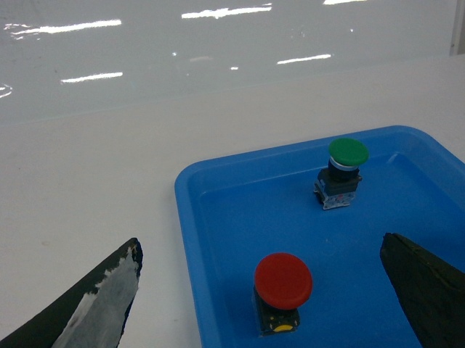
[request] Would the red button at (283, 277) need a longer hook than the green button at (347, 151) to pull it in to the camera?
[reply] no
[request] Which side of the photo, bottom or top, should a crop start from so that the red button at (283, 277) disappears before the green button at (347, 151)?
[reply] bottom
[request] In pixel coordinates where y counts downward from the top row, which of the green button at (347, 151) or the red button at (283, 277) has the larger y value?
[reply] the red button
